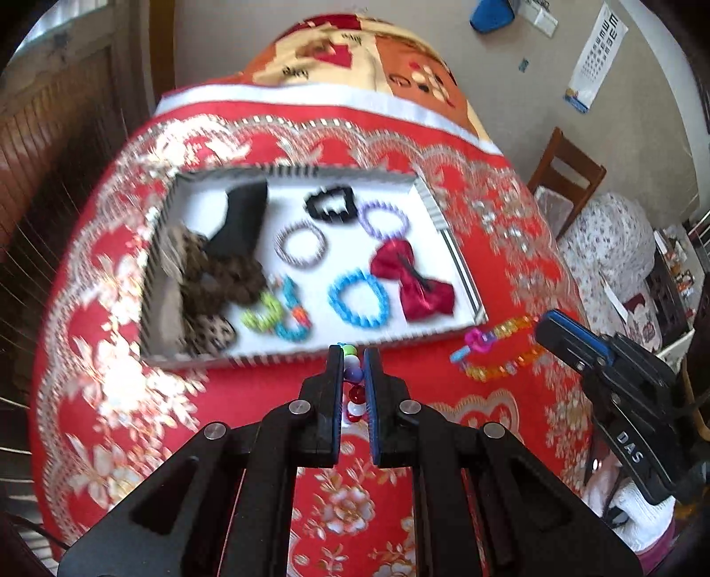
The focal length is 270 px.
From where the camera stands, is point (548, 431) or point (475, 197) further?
point (475, 197)

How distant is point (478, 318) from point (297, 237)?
213 millimetres

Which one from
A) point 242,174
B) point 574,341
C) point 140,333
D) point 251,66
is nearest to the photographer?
point 574,341

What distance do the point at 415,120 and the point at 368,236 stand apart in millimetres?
284

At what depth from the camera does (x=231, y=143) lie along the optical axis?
0.331 metres

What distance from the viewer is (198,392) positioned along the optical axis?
19.5cm

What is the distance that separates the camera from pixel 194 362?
18.2 cm

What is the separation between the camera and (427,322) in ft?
0.911

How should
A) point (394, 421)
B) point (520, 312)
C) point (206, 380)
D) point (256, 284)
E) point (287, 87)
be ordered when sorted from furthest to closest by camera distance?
point (287, 87) > point (520, 312) > point (256, 284) > point (206, 380) > point (394, 421)

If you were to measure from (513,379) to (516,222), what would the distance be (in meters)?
0.311

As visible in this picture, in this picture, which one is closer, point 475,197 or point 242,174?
point 242,174

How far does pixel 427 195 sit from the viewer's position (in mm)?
342

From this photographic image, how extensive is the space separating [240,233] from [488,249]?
340mm

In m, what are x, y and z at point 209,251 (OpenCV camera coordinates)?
(-0.135, -0.037, 0.234)

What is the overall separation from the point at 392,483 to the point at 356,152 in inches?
16.75

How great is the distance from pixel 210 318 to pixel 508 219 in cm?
48.9

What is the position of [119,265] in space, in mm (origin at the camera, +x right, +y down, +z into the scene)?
(-258, -29, 223)

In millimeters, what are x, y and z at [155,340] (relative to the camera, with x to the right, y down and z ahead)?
(-166, 42, 186)

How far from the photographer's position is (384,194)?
0.362 m

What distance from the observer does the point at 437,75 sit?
0.499 m

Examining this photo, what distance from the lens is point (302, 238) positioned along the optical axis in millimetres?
293

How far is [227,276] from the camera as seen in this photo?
230 mm

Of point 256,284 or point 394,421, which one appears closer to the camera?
point 394,421
